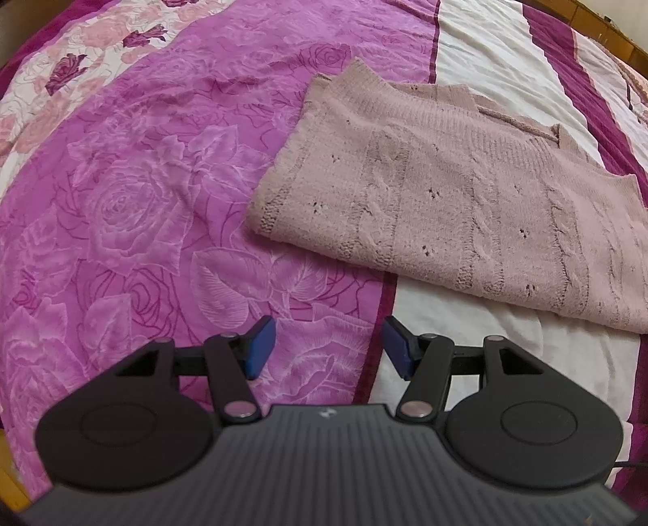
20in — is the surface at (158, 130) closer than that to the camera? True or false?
True.
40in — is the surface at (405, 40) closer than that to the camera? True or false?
True.
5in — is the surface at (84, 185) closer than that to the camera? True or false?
False.
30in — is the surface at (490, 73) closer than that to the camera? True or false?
True.
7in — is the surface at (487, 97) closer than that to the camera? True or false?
False.
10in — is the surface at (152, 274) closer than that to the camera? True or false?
True.
